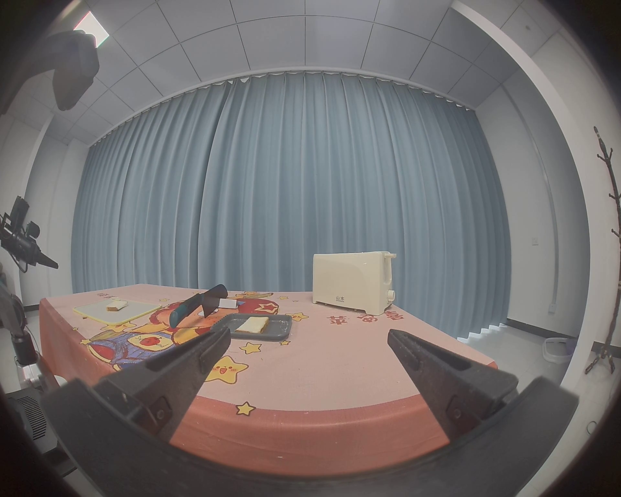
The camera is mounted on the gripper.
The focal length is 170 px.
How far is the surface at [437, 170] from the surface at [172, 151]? Approx. 2558 millimetres
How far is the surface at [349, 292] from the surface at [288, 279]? Approx. 809 millimetres
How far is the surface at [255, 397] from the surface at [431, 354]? Approx. 182 millimetres
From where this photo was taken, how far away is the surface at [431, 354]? Approx. 61 millimetres
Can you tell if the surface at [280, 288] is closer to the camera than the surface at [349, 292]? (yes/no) No
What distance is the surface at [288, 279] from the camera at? Approx. 1198 millimetres
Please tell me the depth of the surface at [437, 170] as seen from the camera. Approx. 1248 millimetres
